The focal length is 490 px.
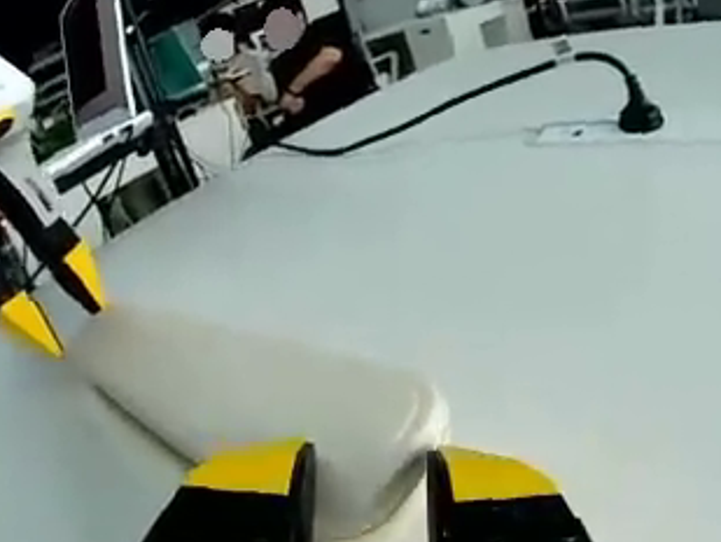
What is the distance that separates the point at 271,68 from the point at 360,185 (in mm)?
2133

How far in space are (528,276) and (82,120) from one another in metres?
0.755

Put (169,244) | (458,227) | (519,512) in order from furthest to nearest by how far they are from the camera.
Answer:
(169,244), (458,227), (519,512)

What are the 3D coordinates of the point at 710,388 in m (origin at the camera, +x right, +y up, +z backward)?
(0.114, -0.042, -0.130)

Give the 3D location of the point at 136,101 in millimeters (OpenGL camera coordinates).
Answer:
(-285, 208, -550)

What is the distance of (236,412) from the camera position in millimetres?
156

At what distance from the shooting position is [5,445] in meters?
0.230

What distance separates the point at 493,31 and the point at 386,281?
354.3 cm

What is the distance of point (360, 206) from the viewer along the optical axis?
0.371 m

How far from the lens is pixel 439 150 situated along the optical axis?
17.02 inches

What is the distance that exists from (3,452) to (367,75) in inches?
85.57

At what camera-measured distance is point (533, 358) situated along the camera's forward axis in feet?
0.582

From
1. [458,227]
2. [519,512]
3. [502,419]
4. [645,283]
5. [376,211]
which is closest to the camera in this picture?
[519,512]

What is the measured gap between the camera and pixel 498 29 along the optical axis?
3.221m

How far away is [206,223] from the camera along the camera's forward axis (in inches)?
18.78

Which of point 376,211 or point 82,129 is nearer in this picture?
point 376,211

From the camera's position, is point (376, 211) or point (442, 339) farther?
point (376, 211)

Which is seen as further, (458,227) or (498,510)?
(458,227)

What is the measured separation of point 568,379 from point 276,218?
304mm

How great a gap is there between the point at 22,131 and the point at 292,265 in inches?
7.79

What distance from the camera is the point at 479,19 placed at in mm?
3094

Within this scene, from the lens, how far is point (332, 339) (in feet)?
0.767

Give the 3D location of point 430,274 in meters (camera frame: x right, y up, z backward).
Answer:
(0.036, -0.002, -0.255)
